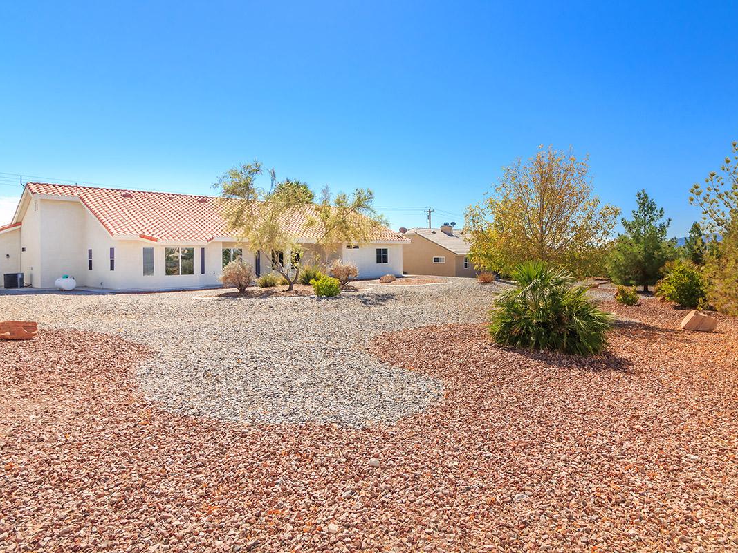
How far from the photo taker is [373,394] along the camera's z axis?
6.38m

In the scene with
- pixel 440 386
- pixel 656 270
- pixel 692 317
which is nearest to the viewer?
pixel 440 386

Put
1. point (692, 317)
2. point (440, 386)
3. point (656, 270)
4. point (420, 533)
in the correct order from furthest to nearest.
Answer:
point (656, 270) → point (692, 317) → point (440, 386) → point (420, 533)

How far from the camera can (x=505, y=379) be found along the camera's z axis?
7.15 m

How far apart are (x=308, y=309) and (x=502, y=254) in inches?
258

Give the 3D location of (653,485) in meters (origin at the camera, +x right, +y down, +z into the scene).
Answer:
(2.48, 1.83, 4.04)

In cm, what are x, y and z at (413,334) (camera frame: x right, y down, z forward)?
(103, 135, 1085)

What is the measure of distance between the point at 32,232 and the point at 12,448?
25.5 meters

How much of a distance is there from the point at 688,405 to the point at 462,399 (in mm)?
2984

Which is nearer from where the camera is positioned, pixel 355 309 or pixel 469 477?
pixel 469 477

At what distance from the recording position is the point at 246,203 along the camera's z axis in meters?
22.4

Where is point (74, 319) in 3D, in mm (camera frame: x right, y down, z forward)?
(-8136, 1176, 13017)

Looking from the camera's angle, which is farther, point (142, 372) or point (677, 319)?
point (677, 319)

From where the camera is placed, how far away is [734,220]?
26.7 feet

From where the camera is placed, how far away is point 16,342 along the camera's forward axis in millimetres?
9288

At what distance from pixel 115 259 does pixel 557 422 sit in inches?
906

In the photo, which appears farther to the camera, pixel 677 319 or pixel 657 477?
pixel 677 319

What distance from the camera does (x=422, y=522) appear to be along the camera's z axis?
3477 millimetres

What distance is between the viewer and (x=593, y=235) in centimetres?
1508

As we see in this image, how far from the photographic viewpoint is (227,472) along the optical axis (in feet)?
13.6

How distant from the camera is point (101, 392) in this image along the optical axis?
638 cm

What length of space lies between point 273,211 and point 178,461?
18.6 meters

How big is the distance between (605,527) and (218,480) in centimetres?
309
